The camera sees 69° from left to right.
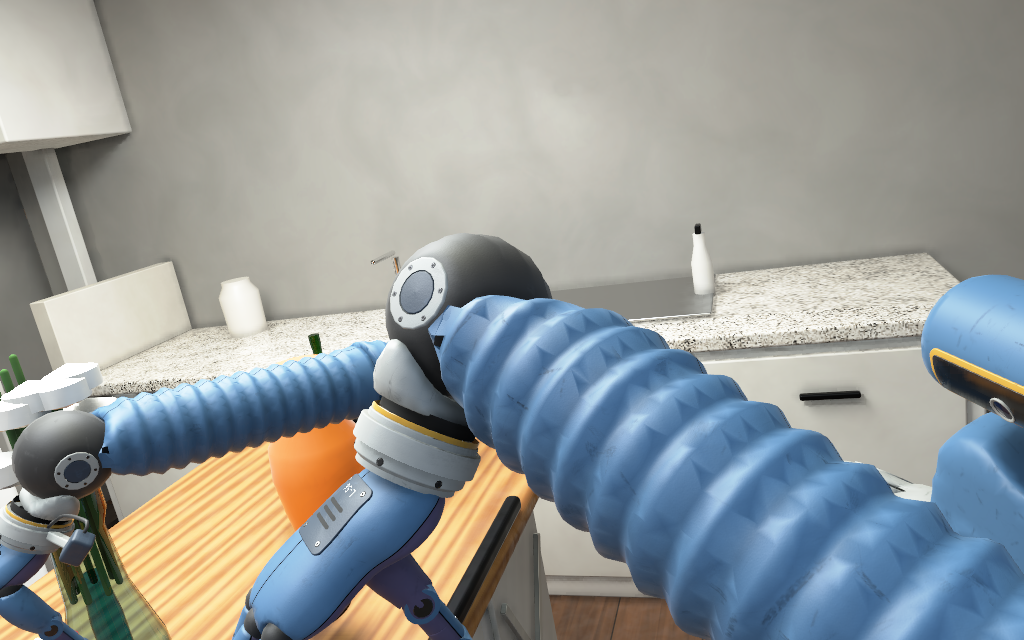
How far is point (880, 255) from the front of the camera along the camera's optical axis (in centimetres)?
264.7

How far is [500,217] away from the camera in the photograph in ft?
9.840

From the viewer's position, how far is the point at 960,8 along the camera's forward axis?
2.368 meters

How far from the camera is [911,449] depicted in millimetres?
2082

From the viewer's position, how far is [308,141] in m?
3.136

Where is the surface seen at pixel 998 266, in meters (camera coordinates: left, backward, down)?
(-1.672, -2.554, -0.184)

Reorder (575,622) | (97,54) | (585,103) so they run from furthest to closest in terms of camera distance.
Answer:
(97,54) > (585,103) > (575,622)

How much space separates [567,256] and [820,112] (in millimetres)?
1043

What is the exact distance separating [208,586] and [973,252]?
8.414 ft

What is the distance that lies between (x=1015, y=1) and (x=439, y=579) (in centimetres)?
246.8

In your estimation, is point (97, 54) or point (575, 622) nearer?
point (575, 622)

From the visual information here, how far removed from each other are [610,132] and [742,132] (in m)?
0.473

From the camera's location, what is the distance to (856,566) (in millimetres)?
213

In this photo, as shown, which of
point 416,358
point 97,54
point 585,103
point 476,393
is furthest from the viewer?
point 97,54

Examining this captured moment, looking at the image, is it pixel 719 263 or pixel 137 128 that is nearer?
pixel 719 263

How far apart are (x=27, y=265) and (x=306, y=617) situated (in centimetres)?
416.6

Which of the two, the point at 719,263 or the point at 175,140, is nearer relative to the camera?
the point at 719,263

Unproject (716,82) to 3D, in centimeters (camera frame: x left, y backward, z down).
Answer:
(-72.4, -263.0, -84.1)

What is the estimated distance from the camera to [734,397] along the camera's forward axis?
0.281m

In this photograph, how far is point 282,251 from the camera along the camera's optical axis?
10.925 feet

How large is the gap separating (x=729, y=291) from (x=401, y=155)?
55.70 inches

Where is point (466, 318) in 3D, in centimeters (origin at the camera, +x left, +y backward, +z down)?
(2.0, -32.8, -0.1)

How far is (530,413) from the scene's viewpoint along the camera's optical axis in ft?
0.971
